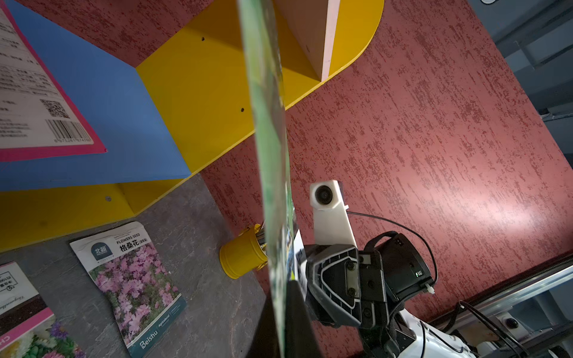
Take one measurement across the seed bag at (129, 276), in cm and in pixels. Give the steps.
Real span ≈ 17.1 cm
Opposite edges: (105, 231), (161, 335)
Span in the image = sqrt((161 - 105)^2 + (335 - 231)^2) = 118 px
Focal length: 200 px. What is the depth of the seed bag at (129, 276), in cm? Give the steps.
Distance = focal length * real span / span in the image = 200 * 17.1 / 118 = 29.0 cm
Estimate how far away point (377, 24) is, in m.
0.29
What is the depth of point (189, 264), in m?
0.43
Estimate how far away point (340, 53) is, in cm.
29.9
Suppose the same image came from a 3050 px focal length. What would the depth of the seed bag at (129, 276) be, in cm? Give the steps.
Distance = focal length * real span / span in the image = 3050 * 17.1 / 118 = 442.0 cm
